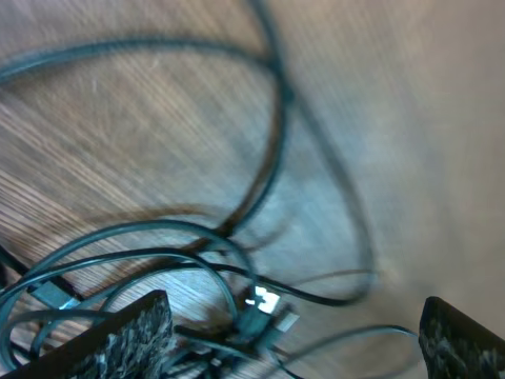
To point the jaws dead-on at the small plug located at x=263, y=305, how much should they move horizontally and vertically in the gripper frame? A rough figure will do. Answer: left: 1in, down: 3in
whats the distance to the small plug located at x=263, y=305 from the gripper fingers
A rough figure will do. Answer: about 4in
